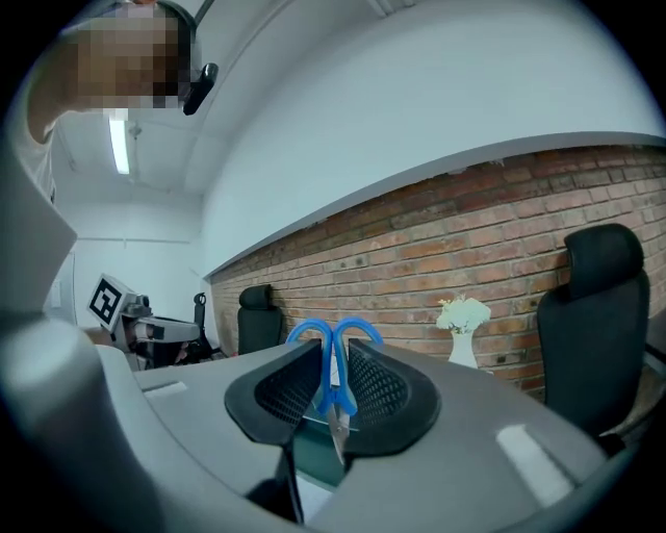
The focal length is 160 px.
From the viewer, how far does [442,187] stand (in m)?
0.446

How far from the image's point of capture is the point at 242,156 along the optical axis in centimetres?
120.9

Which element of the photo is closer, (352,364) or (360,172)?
(352,364)

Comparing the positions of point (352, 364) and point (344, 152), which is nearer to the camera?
point (352, 364)

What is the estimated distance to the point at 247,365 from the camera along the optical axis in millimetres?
61

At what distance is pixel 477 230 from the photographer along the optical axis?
388mm

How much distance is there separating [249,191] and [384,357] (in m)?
1.316

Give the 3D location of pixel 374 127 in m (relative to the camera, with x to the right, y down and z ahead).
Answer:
(0.147, -0.488, 0.452)

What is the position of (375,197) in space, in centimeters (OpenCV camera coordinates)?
(15.8, -24.8, 55.5)

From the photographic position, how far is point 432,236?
1.567ft

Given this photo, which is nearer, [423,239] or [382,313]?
[423,239]

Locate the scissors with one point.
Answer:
(334, 358)

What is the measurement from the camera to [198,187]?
236.8cm

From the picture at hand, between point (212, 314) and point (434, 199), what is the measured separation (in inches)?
140.64

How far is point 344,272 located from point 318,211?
28.4 cm

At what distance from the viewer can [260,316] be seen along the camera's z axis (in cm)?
98.8

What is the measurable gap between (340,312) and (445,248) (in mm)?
507

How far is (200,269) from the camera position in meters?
2.500
